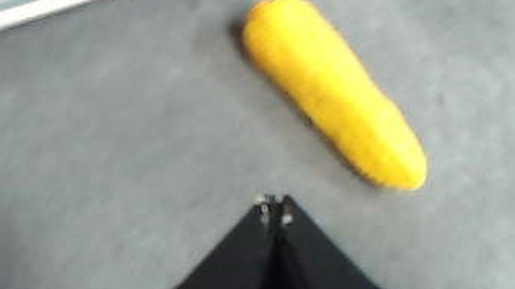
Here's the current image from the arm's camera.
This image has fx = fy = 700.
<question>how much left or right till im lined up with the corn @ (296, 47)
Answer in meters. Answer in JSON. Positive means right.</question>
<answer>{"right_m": 0.011}</answer>
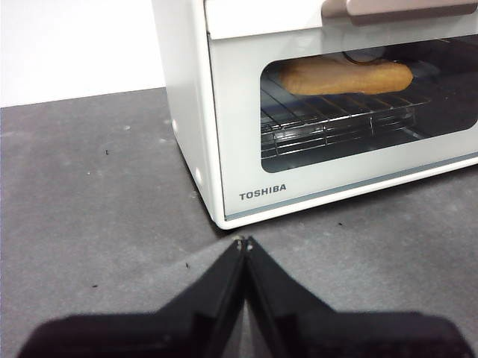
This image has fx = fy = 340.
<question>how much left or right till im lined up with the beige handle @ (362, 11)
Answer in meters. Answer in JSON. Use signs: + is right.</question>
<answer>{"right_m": 0.066}</answer>
